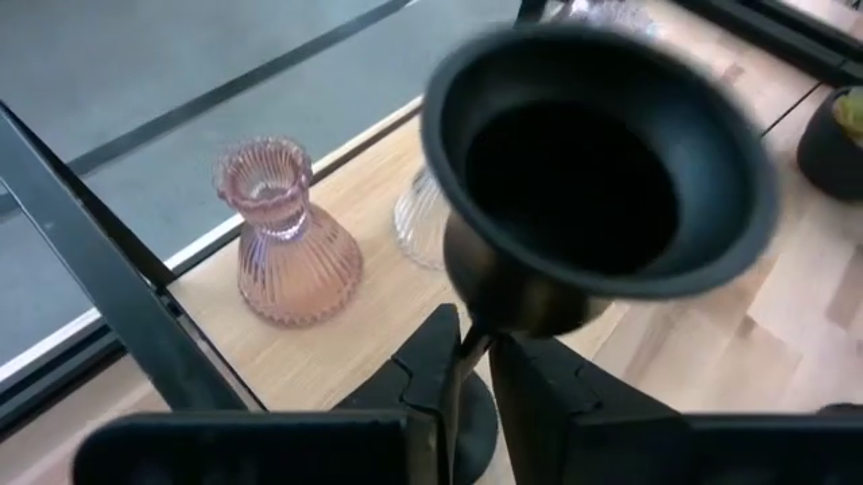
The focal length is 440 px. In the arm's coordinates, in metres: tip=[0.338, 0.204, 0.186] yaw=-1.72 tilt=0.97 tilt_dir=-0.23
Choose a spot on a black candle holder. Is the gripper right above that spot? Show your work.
Black candle holder: pixel (593, 177)
Going straight down, the gripper lands at: (475, 323)
Offset right in the image ≈ 0.016 m
Offset up in the image ≈ 0.010 m
Image right, in the arm's axes = (cos(yaw), sin(yaw)) = (cos(-1.72), sin(-1.72)) = (-0.149, -0.989)
Image up, in the arm's axes = (-sin(yaw), cos(yaw)) = (0.989, -0.149)
Move = offset right × image right + offset up × image up = 0.016 × (-0.149, -0.989) + 0.010 × (0.989, -0.149) = (0.008, -0.017) m
Target = tip + move = (0.338, 0.204) + (0.008, -0.017) = (0.346, 0.187) m
Distance to move = √(0.008² + (-0.017)²) = 0.019 m
Lined up (within 0.02 m)? 0.019 < 0.02, so yes
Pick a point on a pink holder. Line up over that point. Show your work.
Pink holder: pixel (281, 229)
Going straight down, the gripper lands at: (475, 323)
Offset right in the image ≈ -0.077 m
Offset up in the image ≈ 0.079 m
Image right, in the arm's axes = (cos(yaw), sin(yaw)) = (cos(-1.72), sin(-1.72)) = (-0.149, -0.989)
Image up, in the arm's axes = (-sin(yaw), cos(yaw)) = (0.989, -0.149)
Move = offset right × image right + offset up × image up = -0.077 × (-0.149, -0.989) + 0.079 × (0.989, -0.149) = (0.090, 0.064) m
Target = tip + move = (0.338, 0.204) + (0.090, 0.064) = (0.428, 0.268) m
Distance to move = √(0.090² + 0.064²) = 0.110 m
Already lined up (within 0.02 m)? 0.110 ≥ 0.02, so no
